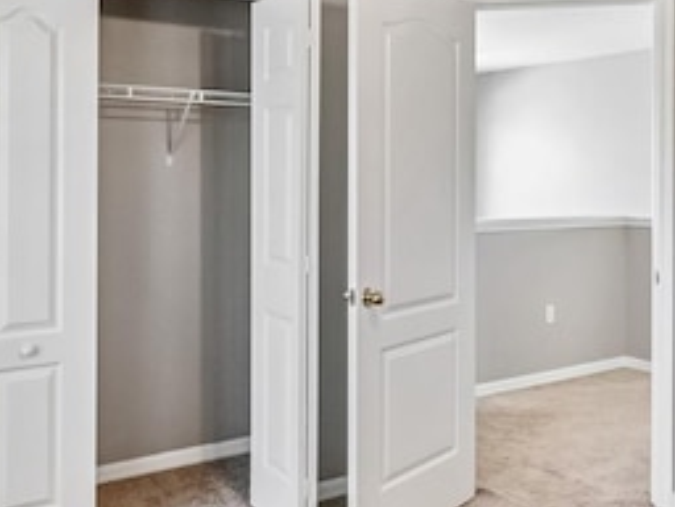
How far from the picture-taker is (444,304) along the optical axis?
3.28 meters

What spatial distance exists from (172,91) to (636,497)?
2.59m

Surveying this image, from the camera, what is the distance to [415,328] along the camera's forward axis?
3.14 metres

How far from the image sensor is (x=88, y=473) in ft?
9.99

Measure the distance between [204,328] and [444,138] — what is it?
4.96 ft

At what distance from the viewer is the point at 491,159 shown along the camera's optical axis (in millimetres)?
9002

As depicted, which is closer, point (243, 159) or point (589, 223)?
point (243, 159)

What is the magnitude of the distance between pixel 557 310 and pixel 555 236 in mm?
499

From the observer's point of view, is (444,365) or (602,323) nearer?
(444,365)

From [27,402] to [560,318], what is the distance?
373cm

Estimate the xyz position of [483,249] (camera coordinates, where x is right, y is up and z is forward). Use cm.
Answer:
(92, 3, 524)

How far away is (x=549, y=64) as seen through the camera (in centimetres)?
820

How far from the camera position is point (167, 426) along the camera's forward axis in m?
3.96

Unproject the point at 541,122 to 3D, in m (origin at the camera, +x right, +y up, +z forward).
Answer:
(2.05, 1.31, 8.34)

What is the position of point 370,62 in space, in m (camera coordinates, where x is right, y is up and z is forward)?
(0.12, 0.65, 2.87)

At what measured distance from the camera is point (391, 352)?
3.03 m

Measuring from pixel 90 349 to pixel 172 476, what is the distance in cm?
106

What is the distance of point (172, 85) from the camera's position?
3825 mm

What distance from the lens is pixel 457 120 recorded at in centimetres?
329

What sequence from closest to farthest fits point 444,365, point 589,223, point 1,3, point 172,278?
1. point 1,3
2. point 444,365
3. point 172,278
4. point 589,223

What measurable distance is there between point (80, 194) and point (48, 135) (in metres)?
0.22

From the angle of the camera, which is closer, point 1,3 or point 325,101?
point 1,3

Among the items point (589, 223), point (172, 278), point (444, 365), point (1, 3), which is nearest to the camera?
point (1, 3)
